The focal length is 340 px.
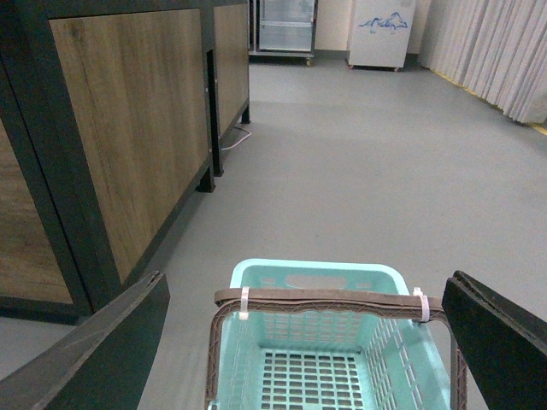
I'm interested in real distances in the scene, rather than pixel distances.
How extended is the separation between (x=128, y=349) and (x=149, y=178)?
691 mm

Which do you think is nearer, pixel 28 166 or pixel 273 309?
pixel 273 309

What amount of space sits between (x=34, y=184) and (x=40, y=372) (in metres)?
0.54

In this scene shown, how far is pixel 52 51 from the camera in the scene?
1.407 feet

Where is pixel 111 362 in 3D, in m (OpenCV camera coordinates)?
(-0.034, 0.033, 0.072)

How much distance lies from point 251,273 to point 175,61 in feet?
1.84

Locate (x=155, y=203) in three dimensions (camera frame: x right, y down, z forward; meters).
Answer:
(-0.263, -0.014, 0.759)

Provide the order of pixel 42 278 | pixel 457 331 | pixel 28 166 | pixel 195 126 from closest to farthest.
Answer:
pixel 457 331 → pixel 28 166 → pixel 42 278 → pixel 195 126

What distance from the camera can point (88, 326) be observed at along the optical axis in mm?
73

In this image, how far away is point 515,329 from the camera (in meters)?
0.07

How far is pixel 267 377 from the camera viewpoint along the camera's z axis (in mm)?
615

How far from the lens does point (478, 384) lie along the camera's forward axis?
86mm

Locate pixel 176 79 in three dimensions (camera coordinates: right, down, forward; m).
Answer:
(-0.239, -0.324, 0.841)

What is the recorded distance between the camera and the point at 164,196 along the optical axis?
807mm

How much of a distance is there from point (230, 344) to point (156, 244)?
376 millimetres

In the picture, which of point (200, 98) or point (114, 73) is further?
point (200, 98)

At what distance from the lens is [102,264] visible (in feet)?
1.86

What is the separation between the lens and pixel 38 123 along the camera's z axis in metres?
0.45

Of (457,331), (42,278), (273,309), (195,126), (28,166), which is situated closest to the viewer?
(457,331)

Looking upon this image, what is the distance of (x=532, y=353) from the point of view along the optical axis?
0.07 metres

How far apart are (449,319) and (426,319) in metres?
0.31

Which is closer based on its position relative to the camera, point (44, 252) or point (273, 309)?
point (273, 309)

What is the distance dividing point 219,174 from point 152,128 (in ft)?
1.97
